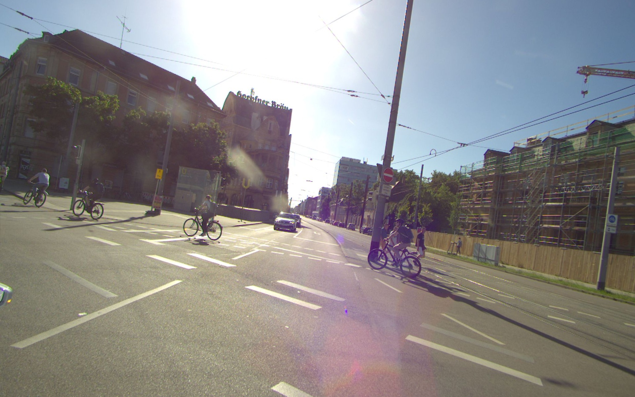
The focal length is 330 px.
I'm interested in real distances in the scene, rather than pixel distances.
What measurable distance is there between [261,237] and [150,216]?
7.54 m

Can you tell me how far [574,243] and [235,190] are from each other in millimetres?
56193

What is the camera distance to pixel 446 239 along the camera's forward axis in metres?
41.2

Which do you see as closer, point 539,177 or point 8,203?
point 8,203

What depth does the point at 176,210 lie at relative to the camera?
30.6 meters

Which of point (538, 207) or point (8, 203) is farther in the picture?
point (538, 207)

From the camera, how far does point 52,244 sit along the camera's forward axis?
299 inches

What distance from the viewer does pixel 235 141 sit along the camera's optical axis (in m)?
74.9

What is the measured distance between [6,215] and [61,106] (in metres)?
28.1

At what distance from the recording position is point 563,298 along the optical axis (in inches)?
492

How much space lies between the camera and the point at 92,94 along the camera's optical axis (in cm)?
4069

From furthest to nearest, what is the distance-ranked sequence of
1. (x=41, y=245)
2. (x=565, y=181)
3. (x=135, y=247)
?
(x=565, y=181) → (x=135, y=247) → (x=41, y=245)

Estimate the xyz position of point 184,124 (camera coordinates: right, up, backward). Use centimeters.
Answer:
(-2084, 1229, -5042)

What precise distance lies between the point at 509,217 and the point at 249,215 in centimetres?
3110

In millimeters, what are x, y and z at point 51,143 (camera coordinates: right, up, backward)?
(-31279, 7204, -38111)

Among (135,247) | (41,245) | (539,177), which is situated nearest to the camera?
(41,245)

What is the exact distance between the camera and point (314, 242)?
68.7 ft

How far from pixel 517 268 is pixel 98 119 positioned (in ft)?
133

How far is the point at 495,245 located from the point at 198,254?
1204 inches

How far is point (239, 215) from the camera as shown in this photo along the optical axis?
36.9 meters

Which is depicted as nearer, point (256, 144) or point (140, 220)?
point (140, 220)

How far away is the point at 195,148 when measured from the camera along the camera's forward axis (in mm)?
41098

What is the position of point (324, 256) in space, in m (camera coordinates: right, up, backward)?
(0.23, -1.90, -13.18)
